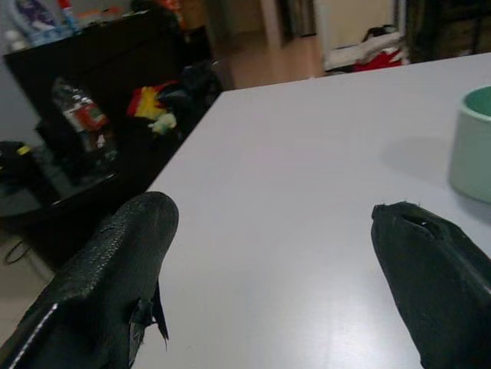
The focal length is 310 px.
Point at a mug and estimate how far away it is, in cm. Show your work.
Pixel: (472, 145)
Edges: (469, 92), (469, 197)
Span in the image = 197 − 92 = 105 px
Real span ≈ 9.6 cm
Depth = focal length × real span / span in the image = 310 × 9.6 / 105 = 28.3 cm
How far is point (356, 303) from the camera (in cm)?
21.7
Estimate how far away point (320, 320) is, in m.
0.214
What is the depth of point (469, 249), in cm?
6.6
